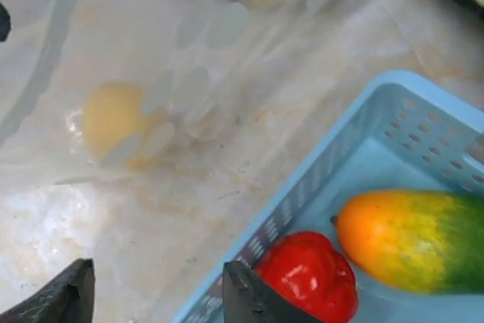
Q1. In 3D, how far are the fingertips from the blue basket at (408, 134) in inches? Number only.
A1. 9.1

